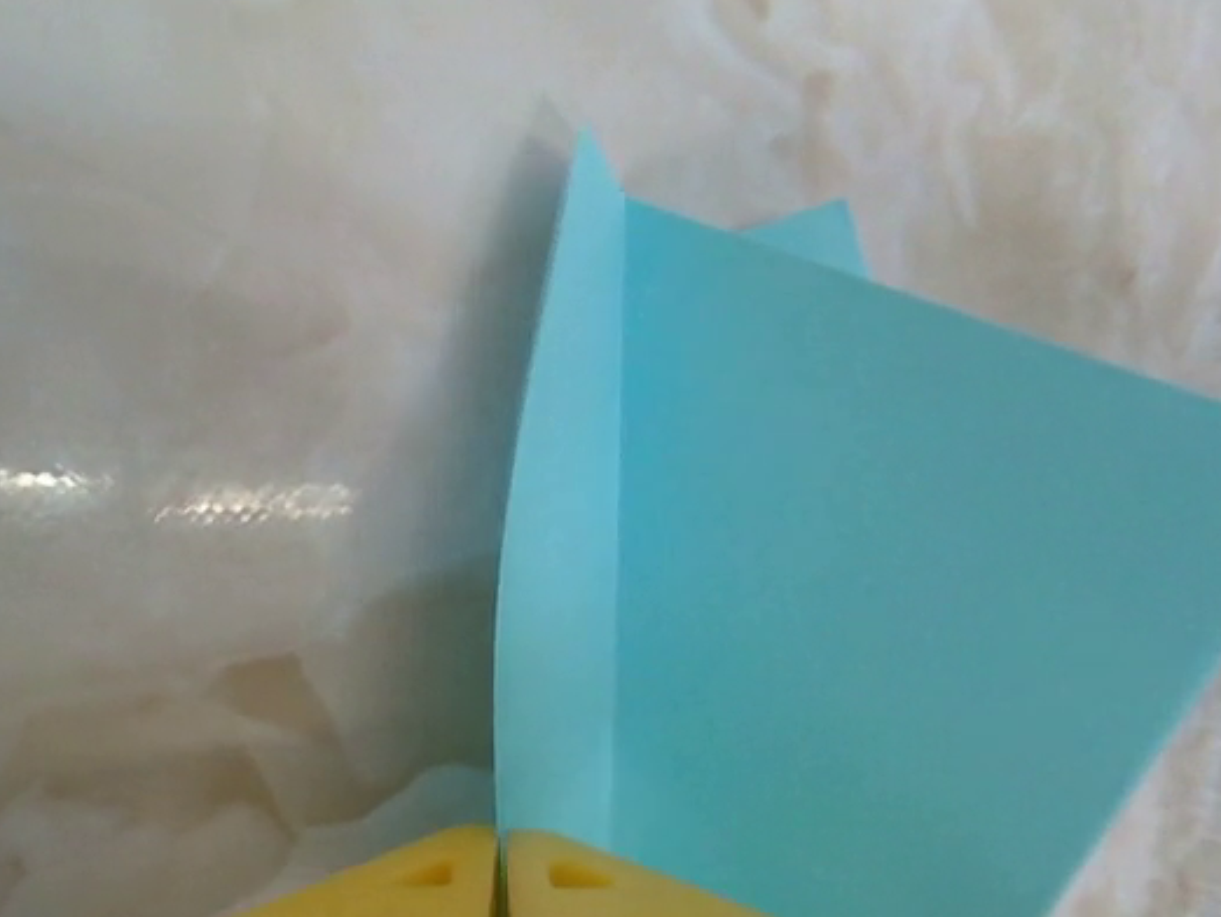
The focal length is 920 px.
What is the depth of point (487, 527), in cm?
11.1
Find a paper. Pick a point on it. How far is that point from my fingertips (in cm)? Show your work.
Where the fingertips would meet: pixel (505, 872), depth: about 9.4 cm
Paper: pixel (878, 576), depth: about 9.6 cm
Ahead = object depth - fingertip depth = 9.6 - 9.4 = 0.2 cm
Right of the fingertips: about 3.9 cm
Down from the fingertips: about -3.0 cm
Distance = sqrt(ahead^2 + right^2 + down^2) = sqrt(0.2^2 + 3.9^2 + (-3.0)^2) = 4.9 cm
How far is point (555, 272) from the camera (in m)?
0.108
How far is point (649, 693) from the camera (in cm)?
10.6
